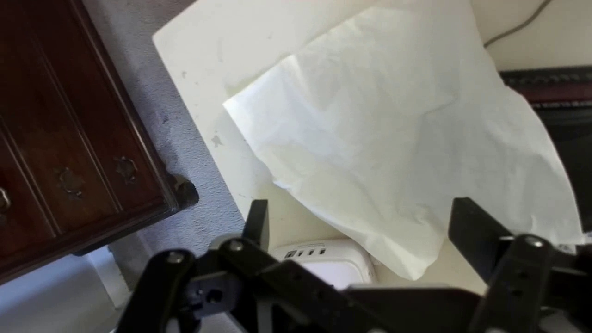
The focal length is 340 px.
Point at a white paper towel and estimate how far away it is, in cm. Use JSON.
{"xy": [387, 127], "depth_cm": 27.2}
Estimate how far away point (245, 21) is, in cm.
28.5
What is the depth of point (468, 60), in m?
0.245
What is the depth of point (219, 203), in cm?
100.1
